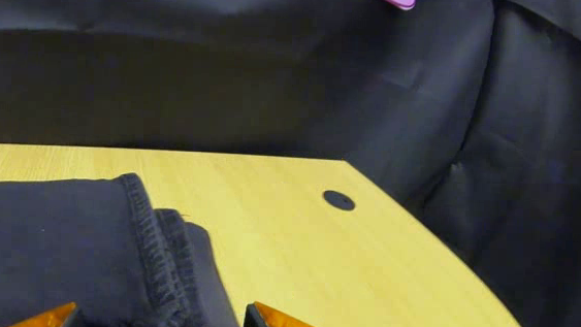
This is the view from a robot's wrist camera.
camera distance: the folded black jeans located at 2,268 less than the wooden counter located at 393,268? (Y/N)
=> Y.
